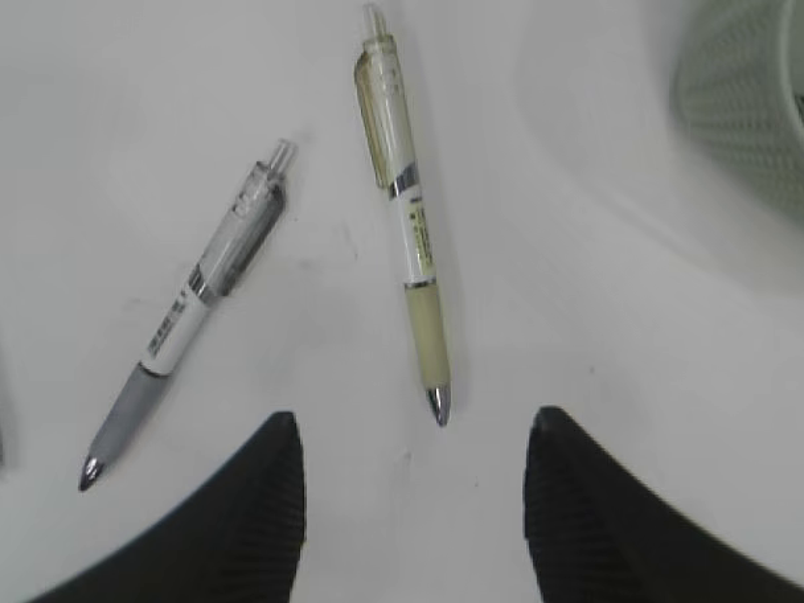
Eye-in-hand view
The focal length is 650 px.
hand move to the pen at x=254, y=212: 2 inches to the left, 0 inches up, 5 inches forward
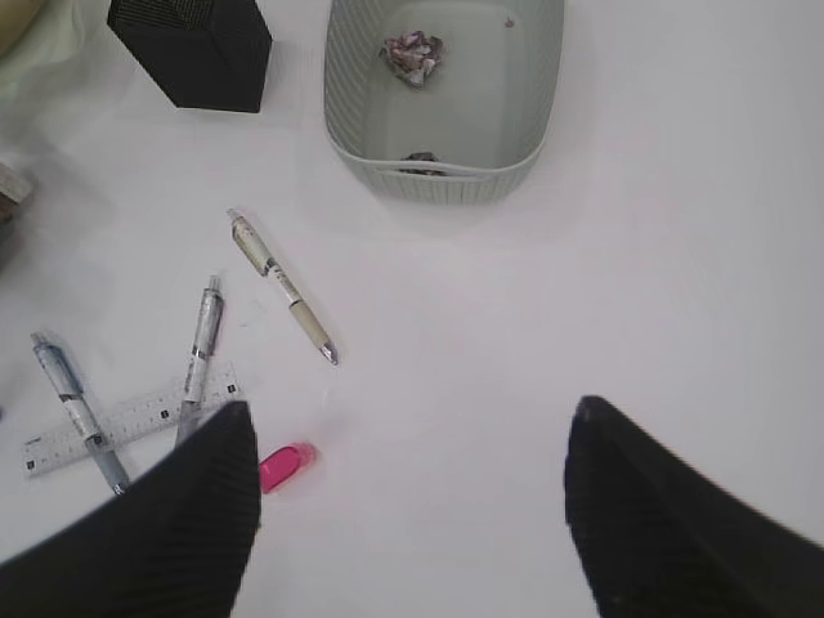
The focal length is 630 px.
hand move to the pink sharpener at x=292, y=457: 3 inches to the left, 8 inches down, 9 inches forward
